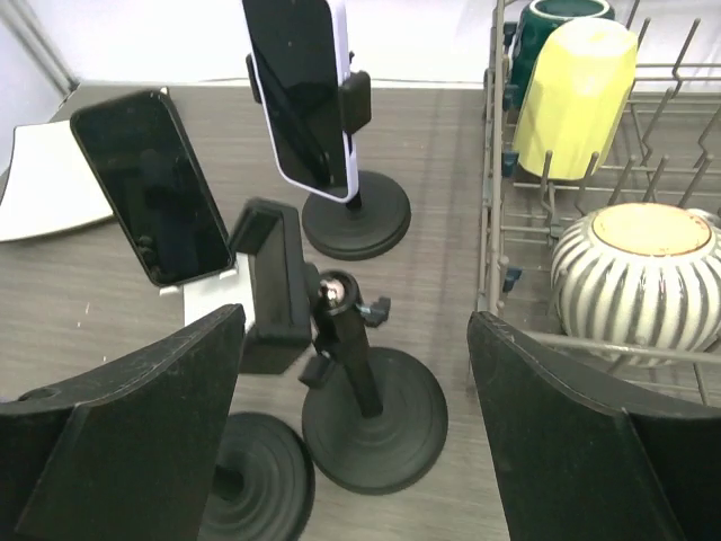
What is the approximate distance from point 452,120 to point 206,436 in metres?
0.494

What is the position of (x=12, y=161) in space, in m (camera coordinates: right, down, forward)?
(-0.445, -0.138, 0.556)

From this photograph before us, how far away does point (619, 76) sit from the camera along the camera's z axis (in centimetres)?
32.8

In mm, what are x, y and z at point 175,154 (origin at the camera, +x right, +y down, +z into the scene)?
(-141, -87, 330)

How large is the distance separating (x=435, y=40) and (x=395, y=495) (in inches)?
20.51

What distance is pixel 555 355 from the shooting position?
0.102m

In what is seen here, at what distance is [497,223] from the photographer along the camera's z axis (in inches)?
9.10

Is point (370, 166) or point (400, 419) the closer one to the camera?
point (400, 419)

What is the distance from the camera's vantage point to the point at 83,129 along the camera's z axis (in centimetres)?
31.5

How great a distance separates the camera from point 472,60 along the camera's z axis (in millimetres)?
570

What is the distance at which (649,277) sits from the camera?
0.234 m

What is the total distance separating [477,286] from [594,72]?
0.191m

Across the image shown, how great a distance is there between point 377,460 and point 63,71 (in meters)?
0.772

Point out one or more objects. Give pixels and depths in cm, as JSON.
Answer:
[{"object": "empty black stand", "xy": [372, 418], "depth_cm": 32.6}]

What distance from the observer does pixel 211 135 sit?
0.570m

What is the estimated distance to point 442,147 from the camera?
50.6 cm

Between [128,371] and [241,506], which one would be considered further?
[241,506]

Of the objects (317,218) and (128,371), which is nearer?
(128,371)
